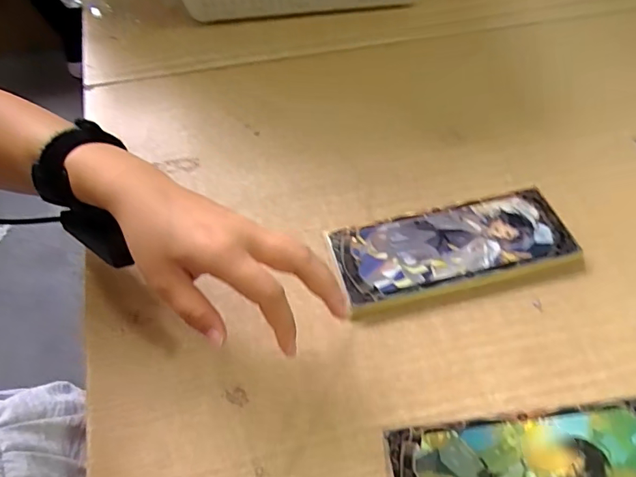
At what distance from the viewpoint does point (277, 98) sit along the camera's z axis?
51.6 centimetres

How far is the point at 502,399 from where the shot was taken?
367 millimetres

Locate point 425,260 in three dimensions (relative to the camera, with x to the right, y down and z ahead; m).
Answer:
(0.091, 0.019, 0.412)

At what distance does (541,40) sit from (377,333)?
418mm

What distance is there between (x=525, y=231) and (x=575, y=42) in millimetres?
294

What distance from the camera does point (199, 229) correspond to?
0.923 feet

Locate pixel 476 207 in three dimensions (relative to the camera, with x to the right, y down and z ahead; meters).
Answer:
(0.144, -0.028, 0.443)

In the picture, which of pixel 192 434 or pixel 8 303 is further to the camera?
pixel 8 303

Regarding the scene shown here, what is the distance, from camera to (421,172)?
47.0 cm

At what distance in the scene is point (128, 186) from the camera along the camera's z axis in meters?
0.30

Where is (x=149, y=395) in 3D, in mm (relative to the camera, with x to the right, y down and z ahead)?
(-125, 117, 362)

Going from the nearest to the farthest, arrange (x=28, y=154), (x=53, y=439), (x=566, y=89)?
(x=28, y=154) → (x=53, y=439) → (x=566, y=89)

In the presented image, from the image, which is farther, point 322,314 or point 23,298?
point 23,298

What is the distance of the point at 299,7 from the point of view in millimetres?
557

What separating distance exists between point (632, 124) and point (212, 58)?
461 mm

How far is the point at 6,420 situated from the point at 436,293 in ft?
1.30

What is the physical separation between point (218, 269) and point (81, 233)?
15.9cm

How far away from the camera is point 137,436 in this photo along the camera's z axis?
347mm

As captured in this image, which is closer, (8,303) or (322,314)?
(322,314)

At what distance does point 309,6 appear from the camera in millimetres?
556

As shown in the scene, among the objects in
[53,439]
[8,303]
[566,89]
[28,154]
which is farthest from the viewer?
[8,303]

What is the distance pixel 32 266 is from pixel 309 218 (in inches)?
41.64

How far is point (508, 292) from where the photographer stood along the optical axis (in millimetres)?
410
